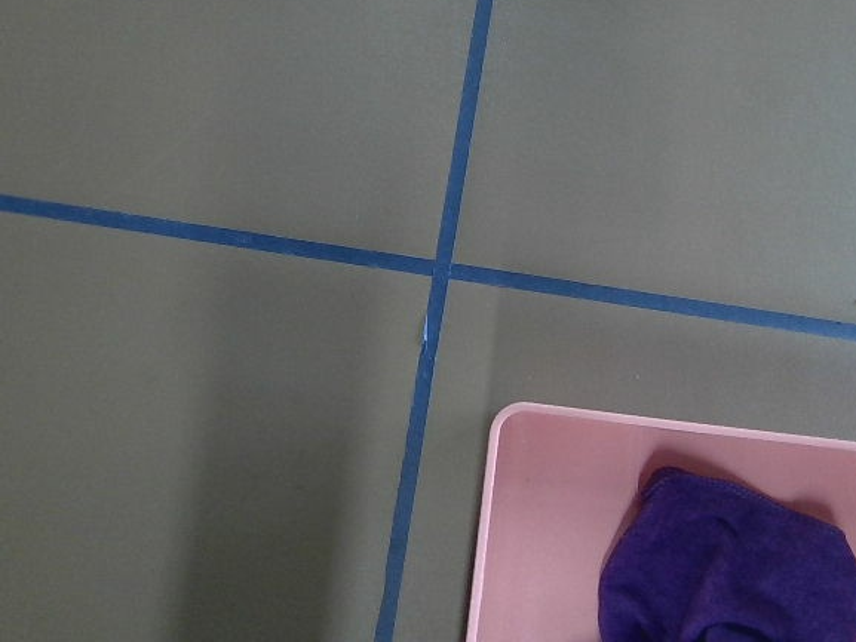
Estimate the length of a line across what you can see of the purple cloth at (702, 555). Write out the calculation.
True size ≈ 13.7 cm
Endpoints: (611, 555), (852, 555)
Size in pixels = 852 − 611 = 241 px
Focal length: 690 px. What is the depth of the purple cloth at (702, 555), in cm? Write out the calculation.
Distance from the camera = focal length × true size ÷ size in pixels = 690 × 13.7 ÷ 241 = 39.2 cm
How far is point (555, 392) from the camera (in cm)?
41.2
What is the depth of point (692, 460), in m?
0.411
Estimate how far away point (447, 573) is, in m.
0.398
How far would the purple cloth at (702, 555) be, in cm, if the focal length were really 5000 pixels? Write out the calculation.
Distance from the camera = focal length × true size ÷ size in pixels = 5000 × 13.7 ÷ 241 = 284.2 cm
